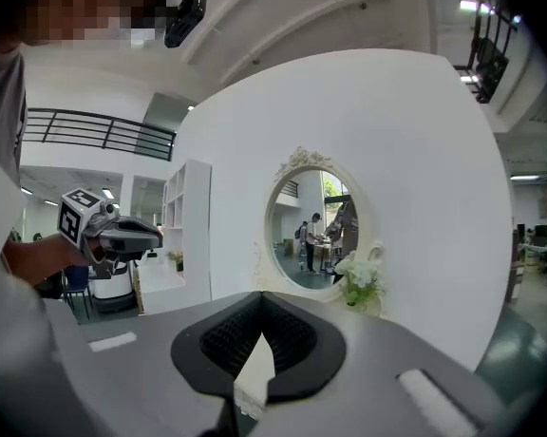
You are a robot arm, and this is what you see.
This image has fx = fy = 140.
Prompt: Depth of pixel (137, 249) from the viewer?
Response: Approximately 18 cm.

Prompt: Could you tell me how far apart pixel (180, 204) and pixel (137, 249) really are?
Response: Approximately 132 cm.

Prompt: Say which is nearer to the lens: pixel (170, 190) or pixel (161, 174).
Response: Pixel (170, 190).

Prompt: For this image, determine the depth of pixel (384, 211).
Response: Approximately 47 cm.

